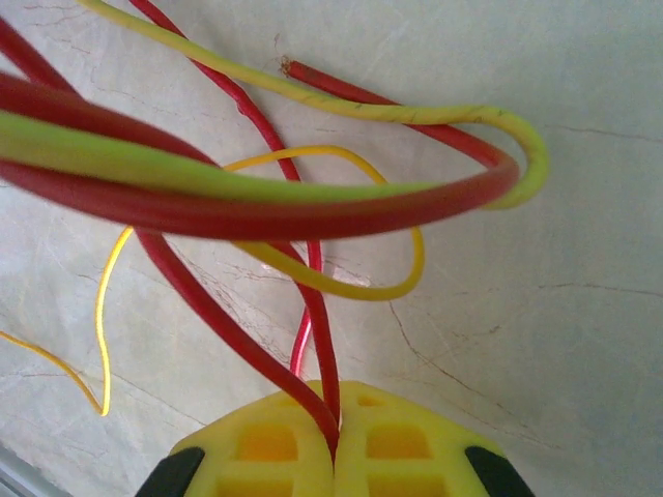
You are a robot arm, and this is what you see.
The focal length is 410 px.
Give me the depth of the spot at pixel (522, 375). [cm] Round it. 8 cm.
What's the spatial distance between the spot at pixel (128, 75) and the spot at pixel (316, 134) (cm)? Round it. 6 cm.
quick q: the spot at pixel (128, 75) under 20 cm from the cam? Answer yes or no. Yes.
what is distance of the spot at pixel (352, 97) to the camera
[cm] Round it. 8 cm.
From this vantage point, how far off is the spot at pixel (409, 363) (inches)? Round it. 4 in.
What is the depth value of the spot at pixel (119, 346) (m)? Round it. 0.15 m.
